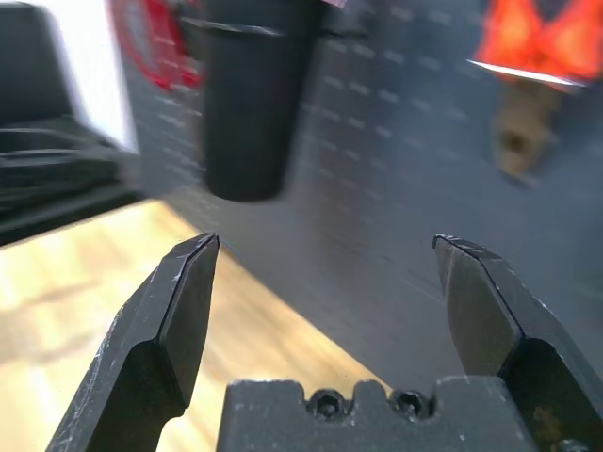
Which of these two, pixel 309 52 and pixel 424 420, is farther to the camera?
pixel 309 52

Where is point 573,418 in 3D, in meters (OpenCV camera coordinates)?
(0.049, 0.035, 0.067)

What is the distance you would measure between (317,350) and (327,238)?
0.409 ft

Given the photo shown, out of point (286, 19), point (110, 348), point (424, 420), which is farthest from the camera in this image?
point (286, 19)

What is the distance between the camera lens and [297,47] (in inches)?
7.79

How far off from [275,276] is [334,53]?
252 mm

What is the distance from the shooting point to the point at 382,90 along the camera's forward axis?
0.252 meters

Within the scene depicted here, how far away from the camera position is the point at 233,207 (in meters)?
0.453

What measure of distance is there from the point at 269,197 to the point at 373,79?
0.107 metres

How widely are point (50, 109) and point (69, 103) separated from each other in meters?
0.064

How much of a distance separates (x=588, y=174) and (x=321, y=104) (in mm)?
181

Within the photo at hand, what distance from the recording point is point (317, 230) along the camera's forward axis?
1.146 ft

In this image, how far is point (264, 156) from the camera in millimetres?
226

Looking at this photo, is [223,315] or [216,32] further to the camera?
[223,315]

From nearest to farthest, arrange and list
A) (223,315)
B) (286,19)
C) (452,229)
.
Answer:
(286,19), (452,229), (223,315)

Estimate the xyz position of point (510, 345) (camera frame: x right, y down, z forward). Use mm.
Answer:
(46, 26, 80)

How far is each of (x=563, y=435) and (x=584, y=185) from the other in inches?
6.35

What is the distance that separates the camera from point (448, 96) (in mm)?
220

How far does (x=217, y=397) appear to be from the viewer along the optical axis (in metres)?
0.340

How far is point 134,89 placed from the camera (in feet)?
1.830

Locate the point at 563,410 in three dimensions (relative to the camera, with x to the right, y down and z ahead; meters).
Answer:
(0.049, 0.034, 0.069)

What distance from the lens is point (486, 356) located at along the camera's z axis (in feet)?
0.292

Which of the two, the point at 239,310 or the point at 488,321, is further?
the point at 239,310
